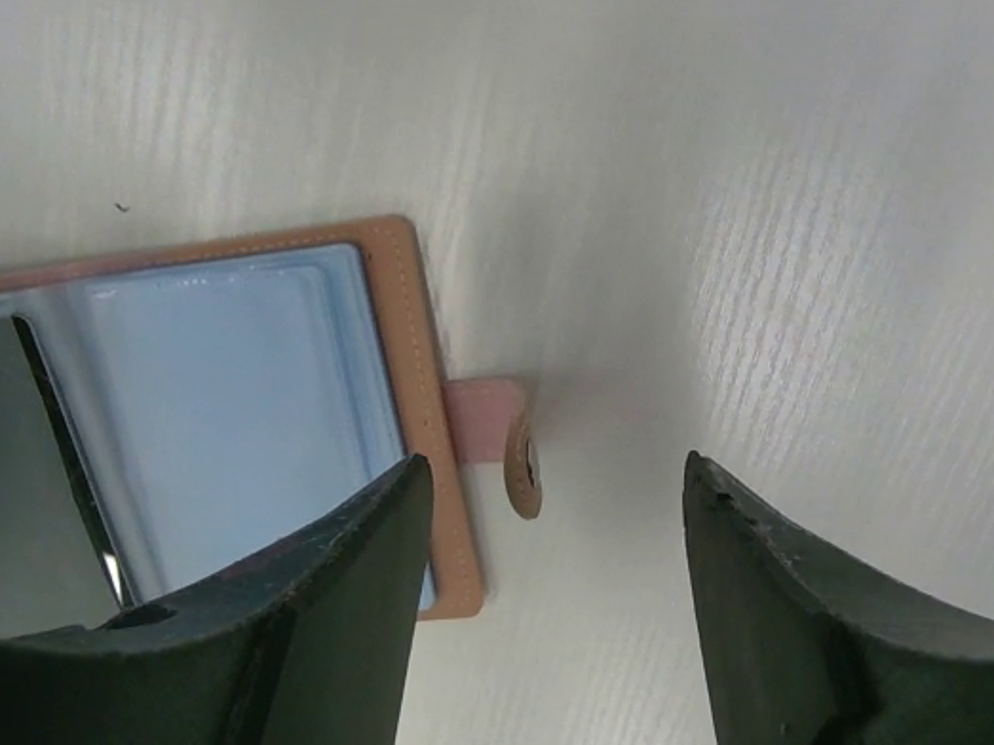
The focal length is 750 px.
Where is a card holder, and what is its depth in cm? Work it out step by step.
Position in the image: (358, 392)
Edges: (92, 464), (526, 402)
Span in pixels = √((526 - 92)² + (464 - 402)²) = 438 px
Physical span ≈ 10.9 cm
Distance from the camera = focal length · physical span / span in pixels = 750 · 10.9 / 438 = 18.7 cm
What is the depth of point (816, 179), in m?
0.17
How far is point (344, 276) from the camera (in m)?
0.17
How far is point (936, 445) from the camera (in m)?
0.18
